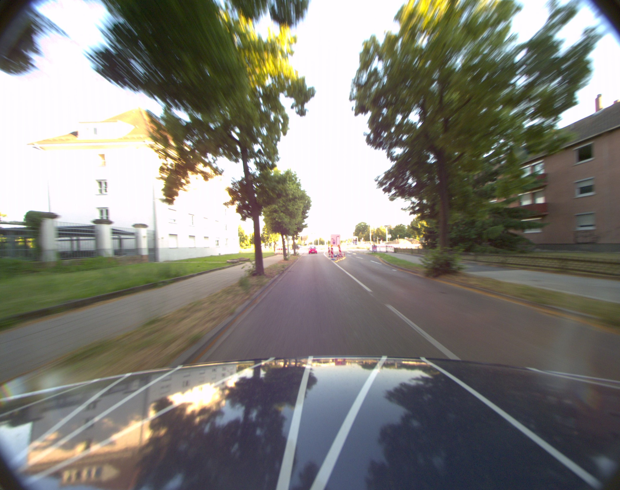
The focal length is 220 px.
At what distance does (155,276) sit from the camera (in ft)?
32.9

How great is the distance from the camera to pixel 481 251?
17.9 m

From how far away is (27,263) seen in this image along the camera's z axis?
11.7 m

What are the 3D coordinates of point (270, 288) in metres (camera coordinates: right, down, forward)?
(-1.62, 1.64, 8.77)

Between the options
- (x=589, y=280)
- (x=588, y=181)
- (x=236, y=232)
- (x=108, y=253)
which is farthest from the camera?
(x=236, y=232)

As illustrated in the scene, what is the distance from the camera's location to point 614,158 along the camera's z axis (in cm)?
1595

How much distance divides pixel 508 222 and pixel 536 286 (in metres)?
15.4

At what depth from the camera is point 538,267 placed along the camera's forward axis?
30.5 feet

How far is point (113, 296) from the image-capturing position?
22.6 ft

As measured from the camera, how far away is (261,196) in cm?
1116

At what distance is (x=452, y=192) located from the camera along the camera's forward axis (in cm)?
993

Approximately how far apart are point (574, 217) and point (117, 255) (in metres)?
38.7

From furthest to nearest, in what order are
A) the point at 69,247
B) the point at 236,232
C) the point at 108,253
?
the point at 236,232 → the point at 69,247 → the point at 108,253

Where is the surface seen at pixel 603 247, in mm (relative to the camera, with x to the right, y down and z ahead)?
(22441, 26, 16727)

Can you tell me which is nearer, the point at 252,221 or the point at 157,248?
the point at 252,221

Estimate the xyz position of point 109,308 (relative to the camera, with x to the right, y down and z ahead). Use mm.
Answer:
(-5560, 1675, 5992)

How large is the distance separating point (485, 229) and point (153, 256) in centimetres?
3028

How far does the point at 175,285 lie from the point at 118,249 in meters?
12.2

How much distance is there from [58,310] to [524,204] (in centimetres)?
3635

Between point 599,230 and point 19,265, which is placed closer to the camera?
point 19,265

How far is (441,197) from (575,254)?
16.1 metres

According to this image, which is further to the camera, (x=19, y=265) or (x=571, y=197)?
(x=571, y=197)

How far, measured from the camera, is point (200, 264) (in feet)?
60.9
